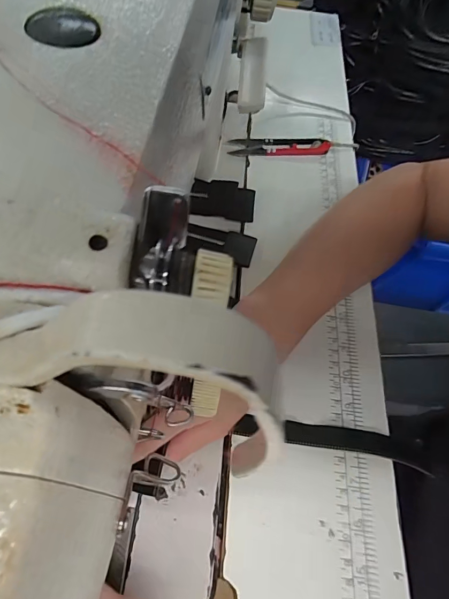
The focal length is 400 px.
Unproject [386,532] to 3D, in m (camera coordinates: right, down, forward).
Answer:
(0.102, 0.148, 0.263)

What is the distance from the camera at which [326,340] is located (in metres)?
0.321

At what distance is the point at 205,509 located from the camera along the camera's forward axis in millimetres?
253

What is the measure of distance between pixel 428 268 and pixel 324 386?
0.302m

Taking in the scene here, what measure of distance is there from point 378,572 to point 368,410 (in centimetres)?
9.9

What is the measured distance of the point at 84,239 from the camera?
0.081 meters

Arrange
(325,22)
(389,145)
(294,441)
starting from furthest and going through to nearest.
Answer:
(389,145) → (325,22) → (294,441)

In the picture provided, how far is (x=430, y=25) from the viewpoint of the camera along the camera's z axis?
0.602 meters

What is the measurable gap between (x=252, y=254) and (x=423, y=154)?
611mm

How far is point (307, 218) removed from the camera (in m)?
0.381

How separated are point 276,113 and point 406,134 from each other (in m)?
0.411

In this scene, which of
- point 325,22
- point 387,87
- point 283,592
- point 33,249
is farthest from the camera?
point 387,87

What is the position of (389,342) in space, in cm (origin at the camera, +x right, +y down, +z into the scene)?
(42.3, 11.0, 105.9)

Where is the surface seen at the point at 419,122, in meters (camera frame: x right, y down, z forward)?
(0.340, -0.311, 0.723)

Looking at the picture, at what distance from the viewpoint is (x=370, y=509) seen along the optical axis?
26.8 centimetres

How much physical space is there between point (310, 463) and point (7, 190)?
257mm

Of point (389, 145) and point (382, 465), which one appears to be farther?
point (389, 145)

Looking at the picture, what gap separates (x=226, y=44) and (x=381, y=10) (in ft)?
1.159

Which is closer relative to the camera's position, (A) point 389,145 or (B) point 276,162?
(B) point 276,162

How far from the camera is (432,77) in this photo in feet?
2.162

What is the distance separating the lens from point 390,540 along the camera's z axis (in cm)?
26.1

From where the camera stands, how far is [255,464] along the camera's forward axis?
0.888 ft

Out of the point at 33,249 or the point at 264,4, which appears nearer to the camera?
the point at 33,249
